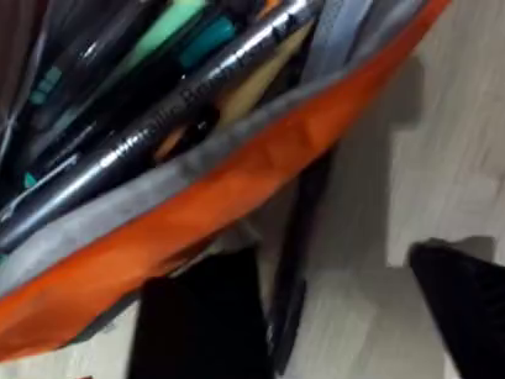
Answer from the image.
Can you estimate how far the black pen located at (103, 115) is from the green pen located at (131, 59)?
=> 23 millimetres
